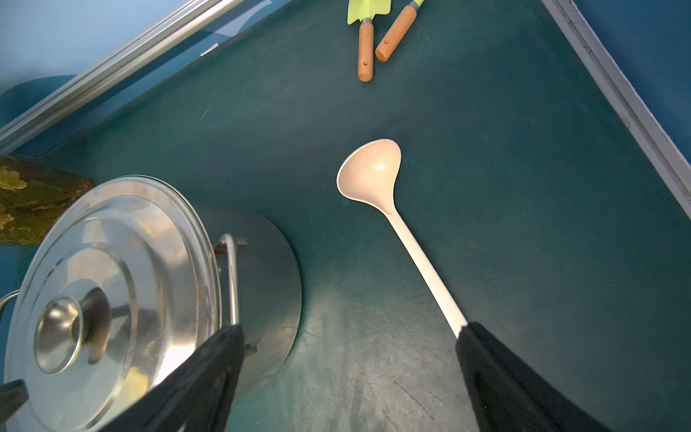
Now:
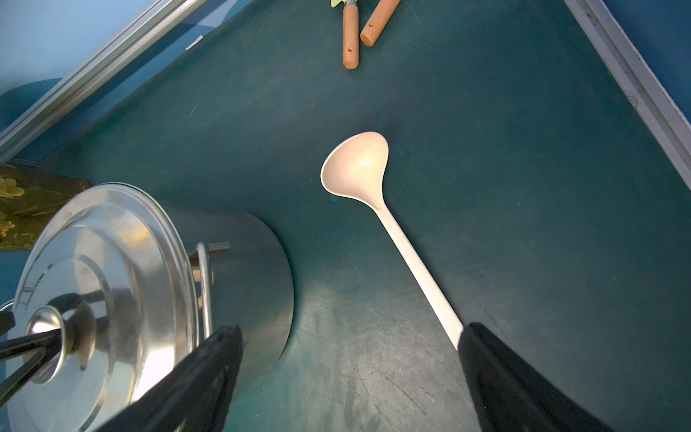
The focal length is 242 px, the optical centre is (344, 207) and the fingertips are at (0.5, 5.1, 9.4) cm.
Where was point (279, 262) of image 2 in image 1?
[288, 264]
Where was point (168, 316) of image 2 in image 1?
[191, 306]
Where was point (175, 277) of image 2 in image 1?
[200, 267]
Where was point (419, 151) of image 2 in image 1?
[429, 160]
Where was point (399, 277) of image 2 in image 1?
[408, 281]
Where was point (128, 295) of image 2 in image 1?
[150, 284]
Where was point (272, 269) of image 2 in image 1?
[281, 270]
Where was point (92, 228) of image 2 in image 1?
[114, 218]
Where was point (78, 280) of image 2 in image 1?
[97, 270]
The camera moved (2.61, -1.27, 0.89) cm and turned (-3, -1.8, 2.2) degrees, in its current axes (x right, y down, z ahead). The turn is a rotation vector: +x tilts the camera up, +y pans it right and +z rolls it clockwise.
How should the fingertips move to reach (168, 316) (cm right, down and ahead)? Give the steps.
In image 1: (191, 306)
Lens distortion: small
Corrected for the turn = (191, 306) rotated by (3, 1.8, -2.2) degrees = (208, 295)
Parallax in x = 208 - 168 = 40 px
Pixels from centre = 208 - 344 = -136 px
Depth = (focal length * move right - pixels from centre * move ahead) / parallax = (242 * 2.61 - (-136) * 0.89) / 40 = (631.62 - (-121.04)) / 40 = 752.66 / 40 = 18.8 cm
Right of the camera ~ -13.7 cm
Down from the camera ~ 7.9 cm
From the fingertips = (right, down, depth) - fingertips = (-13.7, 7.9, 18.8) - (0.5, 5.1, 9.4) = (-14.2, 2.8, 9.4) cm
Between the fingers? no
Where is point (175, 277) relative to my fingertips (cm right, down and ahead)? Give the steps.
In image 1: (200, 267)
Lens distortion: small
Corrected for the turn = (200, 267) rotated by (3, 1.8, -2.2) degrees = (214, 258)
Parallax in x = 214 - 175 = 39 px
Pixels from centre = 214 - 344 = -130 px
Depth = (focal length * move right - pixels from centre * move ahead) / parallax = (242 * 2.61 - (-130) * 0.89) / 39 = (631.62 - (-115.7)) / 39 = 747.32 / 39 = 19.2 cm
Right of the camera ~ -13.4 cm
Down from the camera ~ 5.2 cm
From the fingertips = (right, down, depth) - fingertips = (-13.4, 5.2, 19.2) - (0.5, 5.1, 9.4) = (-13.9, 0.1, 9.8) cm
Between the fingers? no
